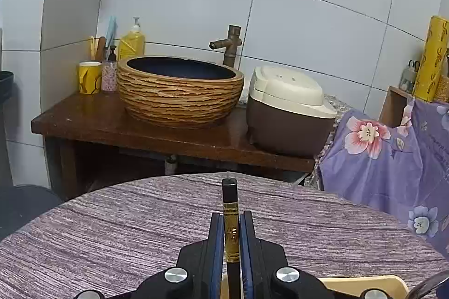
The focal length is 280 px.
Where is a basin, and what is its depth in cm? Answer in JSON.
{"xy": [180, 90], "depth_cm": 67.1}
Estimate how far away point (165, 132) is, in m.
0.721
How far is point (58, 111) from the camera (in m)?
0.724
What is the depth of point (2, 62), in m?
0.614
